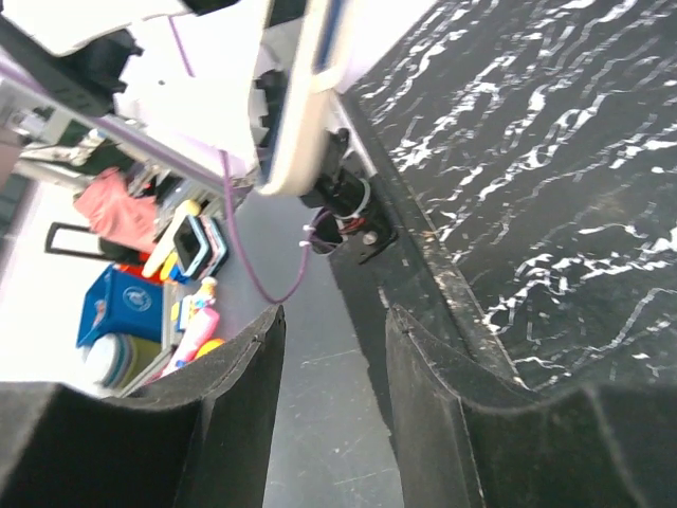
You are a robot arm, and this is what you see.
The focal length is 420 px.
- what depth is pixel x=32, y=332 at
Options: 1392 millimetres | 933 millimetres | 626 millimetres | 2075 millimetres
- 2075 millimetres
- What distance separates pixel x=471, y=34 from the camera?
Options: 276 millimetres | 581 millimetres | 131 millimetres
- 581 millimetres
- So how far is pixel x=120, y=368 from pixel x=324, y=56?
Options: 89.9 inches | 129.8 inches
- 89.9 inches
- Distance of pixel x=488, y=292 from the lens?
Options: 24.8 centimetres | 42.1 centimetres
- 42.1 centimetres
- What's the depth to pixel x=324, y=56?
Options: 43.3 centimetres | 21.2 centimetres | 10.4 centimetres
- 10.4 centimetres
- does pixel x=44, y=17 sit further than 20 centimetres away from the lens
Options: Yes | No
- Yes
